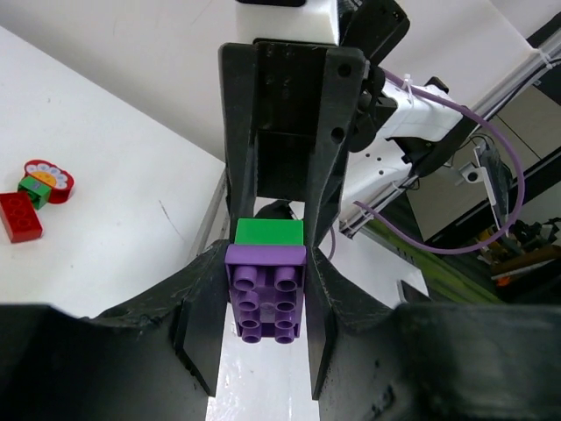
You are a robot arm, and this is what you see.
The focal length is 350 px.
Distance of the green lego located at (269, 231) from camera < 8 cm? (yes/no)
no
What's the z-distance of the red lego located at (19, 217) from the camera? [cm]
42.2 cm
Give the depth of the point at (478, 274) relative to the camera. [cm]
386.1 cm
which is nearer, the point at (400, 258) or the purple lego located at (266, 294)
the purple lego located at (266, 294)
